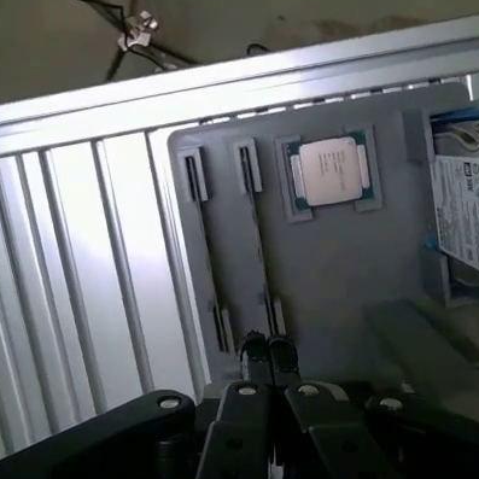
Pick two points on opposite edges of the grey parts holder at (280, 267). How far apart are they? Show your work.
Real size ≈ 19.4 cm
Edge pixels: (316, 107), (359, 376)
Apparent size = sqrt((359 - 316)^2 + (376 - 107)^2) = 272 px
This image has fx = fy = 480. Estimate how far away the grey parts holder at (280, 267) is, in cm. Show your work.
Depth = focal length * real size / apparent size = 480 * 19.4 / 272 = 34.2 cm
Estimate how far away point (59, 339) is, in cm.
36.0
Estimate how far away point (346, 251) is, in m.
0.330
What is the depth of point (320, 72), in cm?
32.7
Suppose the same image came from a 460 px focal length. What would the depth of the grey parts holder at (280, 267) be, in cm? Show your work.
Depth = focal length * real size / apparent size = 460 * 19.4 / 272 = 32.8 cm
